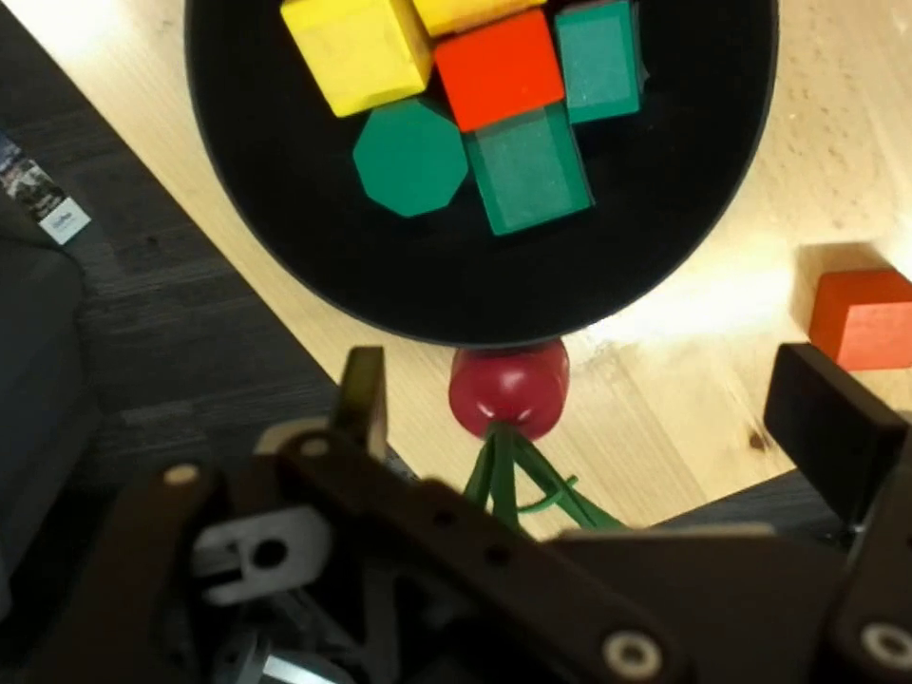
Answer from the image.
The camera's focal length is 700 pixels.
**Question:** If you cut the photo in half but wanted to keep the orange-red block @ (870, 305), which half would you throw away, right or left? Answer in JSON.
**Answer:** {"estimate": "left"}

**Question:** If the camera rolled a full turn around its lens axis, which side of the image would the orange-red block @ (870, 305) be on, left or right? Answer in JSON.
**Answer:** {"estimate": "right"}

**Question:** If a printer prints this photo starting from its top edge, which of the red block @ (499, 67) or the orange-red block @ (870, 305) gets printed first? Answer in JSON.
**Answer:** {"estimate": "the red block"}

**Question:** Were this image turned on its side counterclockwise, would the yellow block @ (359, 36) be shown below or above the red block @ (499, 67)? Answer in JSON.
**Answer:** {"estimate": "below"}

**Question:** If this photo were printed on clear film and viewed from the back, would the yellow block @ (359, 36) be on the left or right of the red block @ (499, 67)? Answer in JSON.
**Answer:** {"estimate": "right"}

